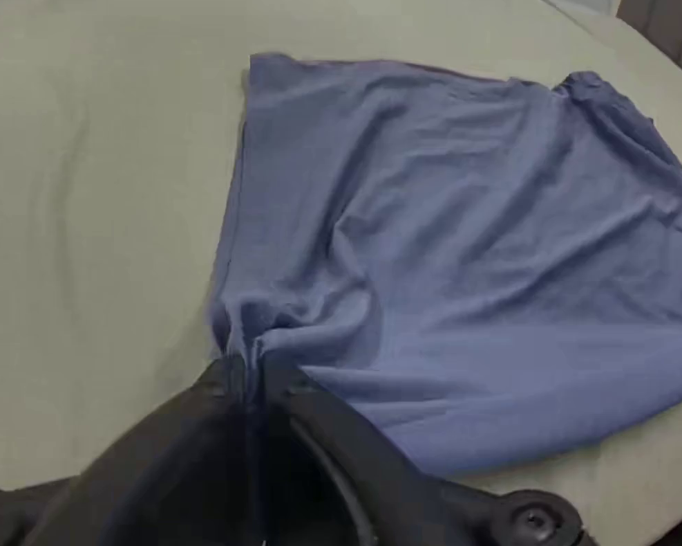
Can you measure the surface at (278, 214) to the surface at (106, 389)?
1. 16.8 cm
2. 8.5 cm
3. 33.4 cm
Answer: 1
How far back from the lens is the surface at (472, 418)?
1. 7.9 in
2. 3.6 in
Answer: 1
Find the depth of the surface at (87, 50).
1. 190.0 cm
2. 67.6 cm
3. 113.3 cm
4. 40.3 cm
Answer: 4
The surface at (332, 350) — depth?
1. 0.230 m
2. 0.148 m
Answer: 1
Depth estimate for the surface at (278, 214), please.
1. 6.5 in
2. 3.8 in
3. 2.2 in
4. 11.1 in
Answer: 4
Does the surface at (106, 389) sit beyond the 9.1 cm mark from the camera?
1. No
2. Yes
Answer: 2
